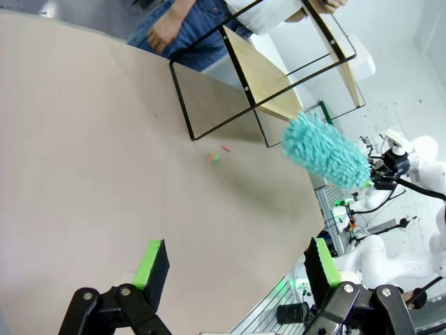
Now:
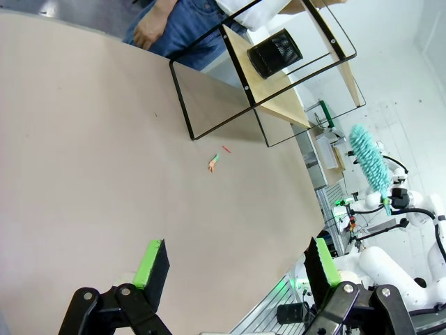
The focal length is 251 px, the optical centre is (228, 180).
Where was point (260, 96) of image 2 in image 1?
[260, 97]
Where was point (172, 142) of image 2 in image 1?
[172, 142]
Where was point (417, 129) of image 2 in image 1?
[416, 129]
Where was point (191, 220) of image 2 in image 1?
[192, 220]
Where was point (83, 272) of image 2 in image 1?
[84, 272]
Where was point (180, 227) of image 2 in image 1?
[180, 228]
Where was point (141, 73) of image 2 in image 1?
[142, 74]
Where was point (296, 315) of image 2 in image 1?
[296, 315]
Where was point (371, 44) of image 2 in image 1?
[371, 44]
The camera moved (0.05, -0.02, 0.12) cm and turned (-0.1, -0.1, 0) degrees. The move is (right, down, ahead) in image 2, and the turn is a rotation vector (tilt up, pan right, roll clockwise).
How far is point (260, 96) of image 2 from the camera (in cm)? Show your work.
Same point in image 1: (260, 97)
Lens distortion: small
Corrected for the turn = (260, 97) rotated by (0.1, 0.1, 0) degrees = (260, 96)
Shift in x = 260 - 260 = 0 px, too small to triangulate
Estimated depth ≈ 46.3 cm
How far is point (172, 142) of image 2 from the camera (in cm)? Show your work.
Same point in image 1: (172, 142)
Lens distortion: small
Corrected for the turn = (172, 142) rotated by (0.1, 0.1, 0) degrees = (172, 142)
Shift in x = 172 - 172 = 0 px, too small to triangulate
Estimated depth ≈ 50.3 cm
